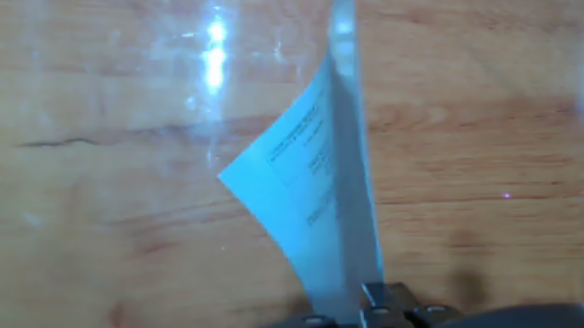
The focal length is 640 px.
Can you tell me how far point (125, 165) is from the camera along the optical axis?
0.506 meters

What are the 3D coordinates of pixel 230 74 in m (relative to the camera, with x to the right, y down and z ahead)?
(-0.049, -0.072, 0.511)

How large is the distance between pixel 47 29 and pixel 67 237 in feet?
0.542

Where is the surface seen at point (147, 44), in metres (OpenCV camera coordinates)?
(-0.115, -0.095, 0.506)

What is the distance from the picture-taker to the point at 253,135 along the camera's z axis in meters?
0.513

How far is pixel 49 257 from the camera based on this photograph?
19.80 inches

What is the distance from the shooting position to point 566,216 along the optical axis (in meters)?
0.531

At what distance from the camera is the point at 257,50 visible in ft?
1.682

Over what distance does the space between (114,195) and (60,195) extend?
0.042 meters

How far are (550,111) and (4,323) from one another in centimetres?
46.6

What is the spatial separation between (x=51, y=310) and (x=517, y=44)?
42.9 centimetres

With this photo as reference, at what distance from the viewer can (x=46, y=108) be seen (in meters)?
0.501

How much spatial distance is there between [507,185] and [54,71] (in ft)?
1.226

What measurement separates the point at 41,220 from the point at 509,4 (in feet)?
1.354

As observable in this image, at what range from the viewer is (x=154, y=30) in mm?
506

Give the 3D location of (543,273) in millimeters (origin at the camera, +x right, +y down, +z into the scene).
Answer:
(204, 89, 530)

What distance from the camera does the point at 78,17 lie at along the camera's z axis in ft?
1.647

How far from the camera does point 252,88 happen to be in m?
0.513
